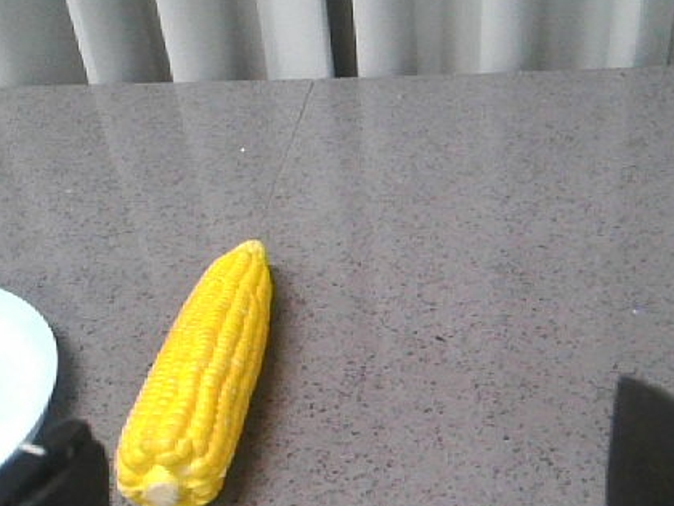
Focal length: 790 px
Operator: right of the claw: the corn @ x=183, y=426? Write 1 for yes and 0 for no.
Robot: 0
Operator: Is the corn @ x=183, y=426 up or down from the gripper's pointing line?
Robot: Down.
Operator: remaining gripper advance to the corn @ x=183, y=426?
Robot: 17.9 centimeters.
